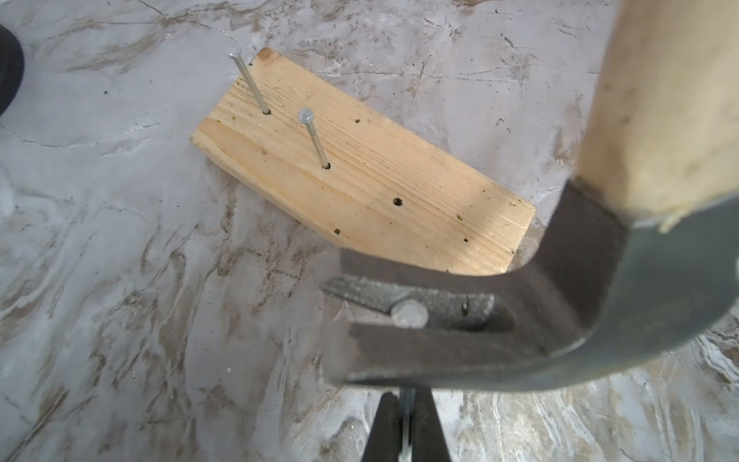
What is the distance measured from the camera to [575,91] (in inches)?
9.27

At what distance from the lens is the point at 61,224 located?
0.778 feet

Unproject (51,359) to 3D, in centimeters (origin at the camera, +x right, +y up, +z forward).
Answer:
(-19.6, -7.4, 21.6)

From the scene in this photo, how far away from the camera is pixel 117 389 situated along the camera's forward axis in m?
0.209

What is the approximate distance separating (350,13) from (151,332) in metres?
0.264

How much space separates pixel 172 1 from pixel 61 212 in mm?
178

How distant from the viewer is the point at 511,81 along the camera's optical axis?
241 mm

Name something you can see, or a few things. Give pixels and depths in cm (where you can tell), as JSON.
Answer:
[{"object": "nail", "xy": [409, 314]}, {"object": "wooden block", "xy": [362, 183], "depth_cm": 18.7}]

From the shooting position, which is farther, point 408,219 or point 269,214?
point 269,214

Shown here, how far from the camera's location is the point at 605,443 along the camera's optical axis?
0.589ft

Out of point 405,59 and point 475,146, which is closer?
point 475,146

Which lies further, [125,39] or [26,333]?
[125,39]

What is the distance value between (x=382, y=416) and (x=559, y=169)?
0.211 meters

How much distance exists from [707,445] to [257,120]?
1.065ft

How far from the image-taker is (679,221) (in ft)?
0.154

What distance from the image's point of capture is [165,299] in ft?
0.721

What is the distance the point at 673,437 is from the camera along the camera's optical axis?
0.178 metres

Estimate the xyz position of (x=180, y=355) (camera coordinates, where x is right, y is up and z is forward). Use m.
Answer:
(-0.116, -0.072, 0.211)
